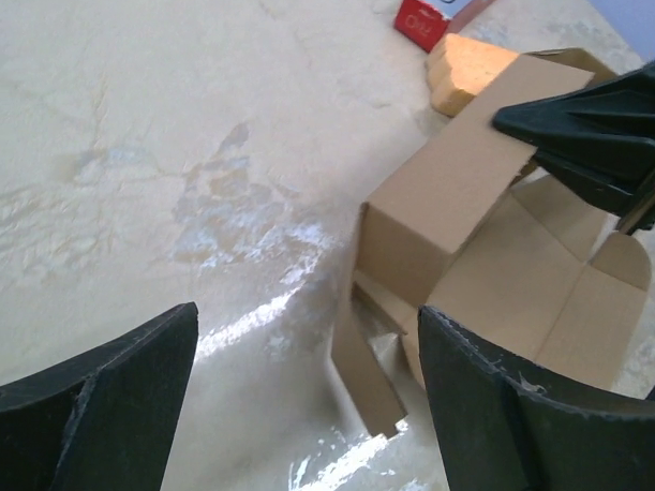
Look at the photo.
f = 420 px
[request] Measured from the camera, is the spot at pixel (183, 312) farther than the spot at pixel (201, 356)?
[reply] No.
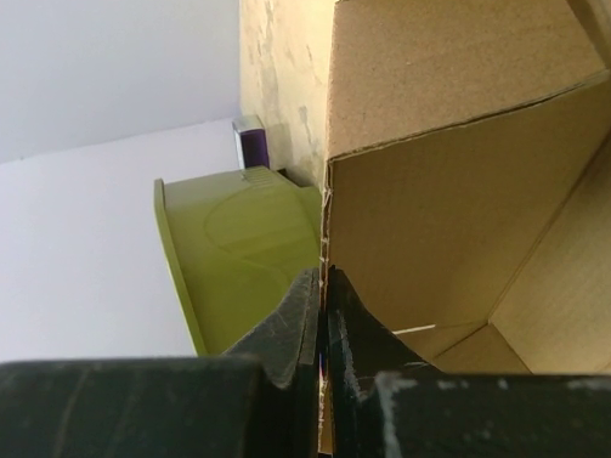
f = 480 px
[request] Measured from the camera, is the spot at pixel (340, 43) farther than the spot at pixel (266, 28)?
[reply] No.
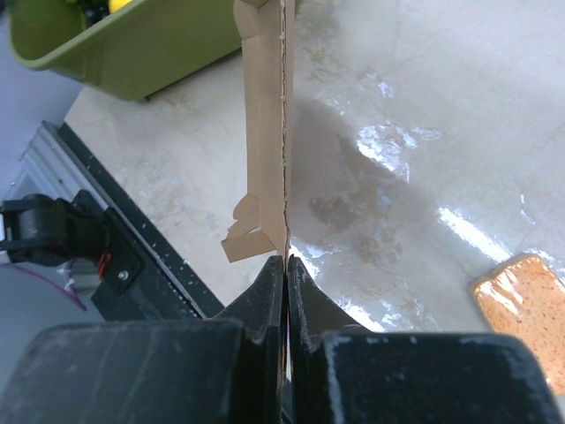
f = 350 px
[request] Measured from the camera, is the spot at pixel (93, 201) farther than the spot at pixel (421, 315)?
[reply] Yes.
